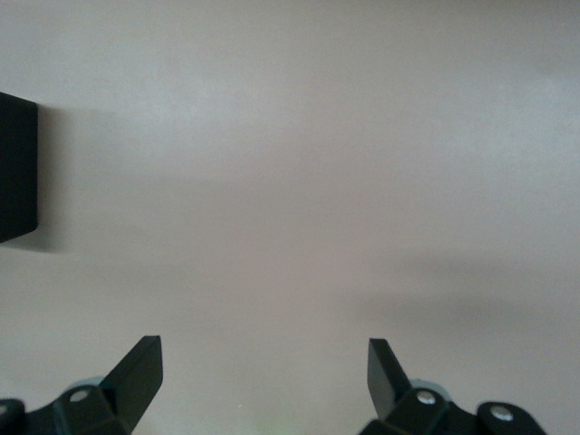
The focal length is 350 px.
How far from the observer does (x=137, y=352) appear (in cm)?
13.0

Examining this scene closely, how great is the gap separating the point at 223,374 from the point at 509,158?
0.613 meters

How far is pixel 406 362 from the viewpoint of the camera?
2.018ft

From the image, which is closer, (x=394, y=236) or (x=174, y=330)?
(x=394, y=236)

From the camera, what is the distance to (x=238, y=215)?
1.942ft

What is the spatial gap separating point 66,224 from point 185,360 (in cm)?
32.4

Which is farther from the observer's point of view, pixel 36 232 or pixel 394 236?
pixel 36 232

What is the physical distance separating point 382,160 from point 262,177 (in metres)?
0.196

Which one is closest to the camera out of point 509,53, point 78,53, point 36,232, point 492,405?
point 492,405

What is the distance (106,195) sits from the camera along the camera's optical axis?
1.977 ft

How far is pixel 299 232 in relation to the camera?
23.21 inches

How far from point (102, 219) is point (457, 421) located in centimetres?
63.8

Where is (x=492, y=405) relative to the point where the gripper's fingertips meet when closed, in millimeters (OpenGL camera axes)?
(68, 6, 64)

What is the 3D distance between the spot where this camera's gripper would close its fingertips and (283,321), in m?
0.470

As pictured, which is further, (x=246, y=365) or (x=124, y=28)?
(x=246, y=365)

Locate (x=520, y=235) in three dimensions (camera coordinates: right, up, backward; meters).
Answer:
(0.371, -0.026, -0.565)

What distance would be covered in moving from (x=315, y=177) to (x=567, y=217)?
1.341 feet

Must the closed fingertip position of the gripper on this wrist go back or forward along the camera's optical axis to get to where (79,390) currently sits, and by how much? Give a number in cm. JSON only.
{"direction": "back", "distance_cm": 5.3}

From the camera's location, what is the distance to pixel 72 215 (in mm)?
613

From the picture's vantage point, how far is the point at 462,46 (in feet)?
1.723

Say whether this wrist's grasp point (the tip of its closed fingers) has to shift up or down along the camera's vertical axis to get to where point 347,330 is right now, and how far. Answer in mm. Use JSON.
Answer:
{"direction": "down", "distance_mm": 135}

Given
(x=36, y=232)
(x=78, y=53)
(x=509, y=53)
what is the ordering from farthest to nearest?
1. (x=36, y=232)
2. (x=78, y=53)
3. (x=509, y=53)

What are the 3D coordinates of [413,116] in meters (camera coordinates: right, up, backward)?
(0.190, 0.160, -0.547)

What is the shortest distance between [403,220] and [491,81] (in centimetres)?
24.9

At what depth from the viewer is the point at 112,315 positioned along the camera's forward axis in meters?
0.640

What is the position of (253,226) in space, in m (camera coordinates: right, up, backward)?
(-0.066, -0.012, -0.593)

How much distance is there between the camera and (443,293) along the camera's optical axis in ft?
1.935
